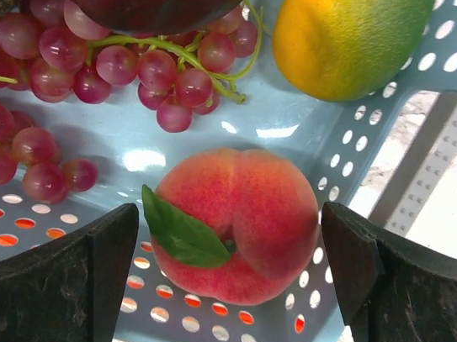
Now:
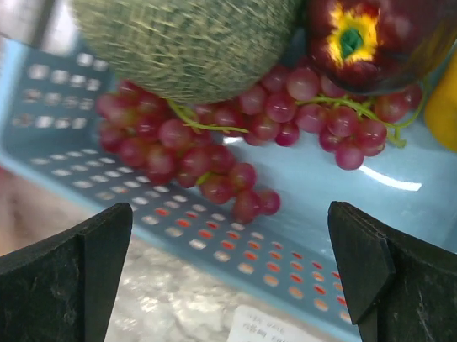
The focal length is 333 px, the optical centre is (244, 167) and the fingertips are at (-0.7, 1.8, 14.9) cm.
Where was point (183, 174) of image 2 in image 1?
out of view
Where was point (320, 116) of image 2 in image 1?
[124, 63]
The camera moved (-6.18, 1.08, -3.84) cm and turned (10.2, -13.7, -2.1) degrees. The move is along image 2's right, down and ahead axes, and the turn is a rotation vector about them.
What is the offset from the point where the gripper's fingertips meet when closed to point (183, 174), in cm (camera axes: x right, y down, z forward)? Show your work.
Same point in image 1: out of view, so can't triangulate
Estimated depth ≈ 22.0 cm
Right of the camera = (x − centre x) × depth / focal length = (183 − 244) × 22.0 / 333 = -4.0 cm
Down from the camera = (y − centre y) × depth / focal length = (174 − 167) × 22.0 / 333 = 0.5 cm
Offset = (right, down, depth) − fingertips = (-4.0, 0.5, 22.0) − (-0.7, 1.8, 14.9) = (-3.3, -1.3, 7.1) cm
Between the fingers? no
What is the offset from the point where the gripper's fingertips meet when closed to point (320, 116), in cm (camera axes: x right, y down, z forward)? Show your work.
Same point in image 1: (124, 63)
Lens distortion: small
Corrected for the turn = (124, 63) rotated by (-10.2, 13.7, 2.1) degrees = (214, 127)
Parallax in x = 214 − 320 = -106 px
Pixels from centre = 214 − 244 = -30 px
Depth = (focal length × move right − pixels from centre × move ahead) / parallax = (333 × (-6.18) − (-30) × (-3.84)) / (-106) = (-2057.94 − 115.2) / (-106) = -2173.14 / (-106) = 20.5 cm
Right of the camera = (x − centre x) × depth / focal length = (320 − 244) × 20.5 / 333 = 4.7 cm
Down from the camera = (y − centre y) × depth / focal length = (116 − 167) × 20.5 / 333 = -3.1 cm
Offset = (right, down, depth) − fingertips = (4.7, -3.1, 20.5) − (-0.7, 1.8, 14.9) = (5.4, -4.9, 5.6) cm
Between the fingers? no
